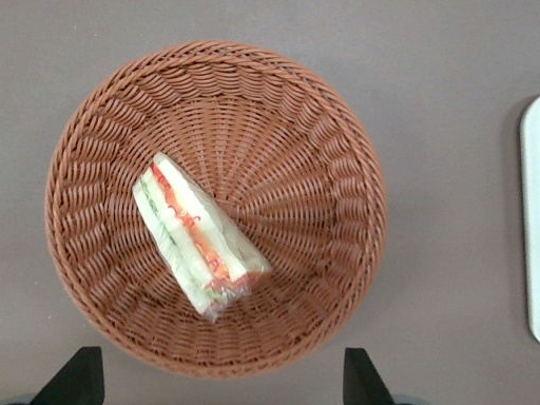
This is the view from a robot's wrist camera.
- The reddish wicker basket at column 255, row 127 is to the right of the end effector, true?
- yep
- How far does the TCP still need to travel forward to reach the level of the reddish wicker basket, in inches?
- Around 9.1 inches forward.
- What's the image-vertical offset of the reddish wicker basket from the gripper's line in the wrist camera, in inches?
- Just 4.1 inches up.
